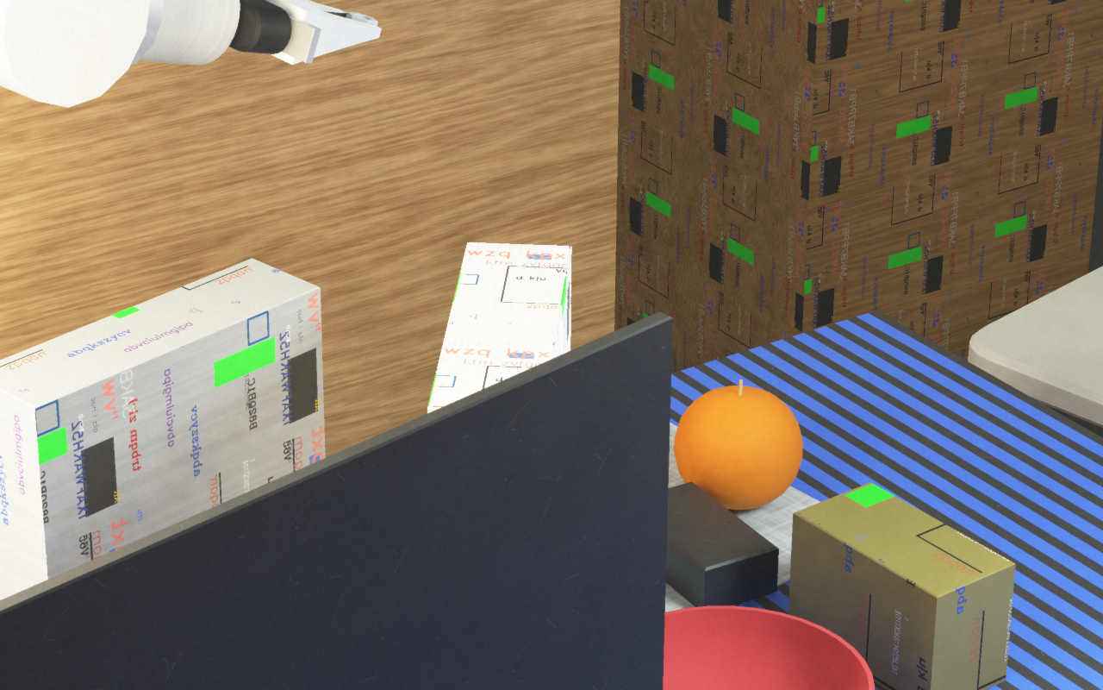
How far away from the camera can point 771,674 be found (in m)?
1.732

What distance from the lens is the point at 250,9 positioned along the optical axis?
161.3 cm

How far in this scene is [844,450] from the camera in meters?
2.026

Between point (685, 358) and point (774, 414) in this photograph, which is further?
point (685, 358)

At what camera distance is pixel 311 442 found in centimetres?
158.3

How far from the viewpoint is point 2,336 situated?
2.213m

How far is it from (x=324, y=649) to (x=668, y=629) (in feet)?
1.828

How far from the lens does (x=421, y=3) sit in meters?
2.314

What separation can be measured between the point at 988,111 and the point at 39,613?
7.624 ft

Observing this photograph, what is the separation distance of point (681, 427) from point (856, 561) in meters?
0.217

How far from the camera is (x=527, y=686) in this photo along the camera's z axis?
4.259 feet

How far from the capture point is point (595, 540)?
129.9 centimetres

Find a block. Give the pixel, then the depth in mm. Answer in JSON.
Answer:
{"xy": [715, 552], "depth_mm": 1837}

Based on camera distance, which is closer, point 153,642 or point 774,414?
point 153,642

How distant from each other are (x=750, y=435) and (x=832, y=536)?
0.158m

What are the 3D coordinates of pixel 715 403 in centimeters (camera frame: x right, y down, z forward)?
(10.4, 3.7, 192.4)

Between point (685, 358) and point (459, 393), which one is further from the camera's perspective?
point (685, 358)

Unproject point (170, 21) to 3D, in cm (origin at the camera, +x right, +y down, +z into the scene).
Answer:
(-19.7, -16.7, 157.5)
